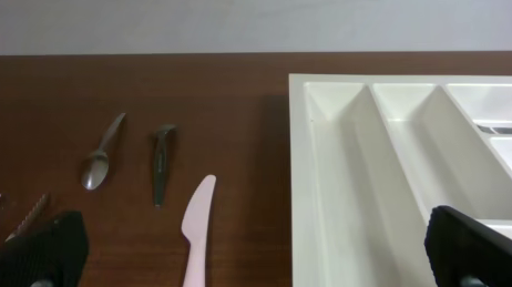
- Centring the shiny metal spoon near (94, 175) horizontally in the frame: does it need to travel right or left?
a: left
b: right
- b: right
- To open up space between the gripper and the pink knife near (195, 223), which way should the gripper move sideways?
a: right
b: left
- a: right
- Judging by the image, which way, down or up, should the pink knife near (195, 223) go to reach the shiny metal spoon near (94, 175)?
a: up
b: down
- a: up
- If the gripper moves 300 mm forward, will its fingertips undershoot the pink knife near (195, 223)?
a: No
b: Yes
- a: No
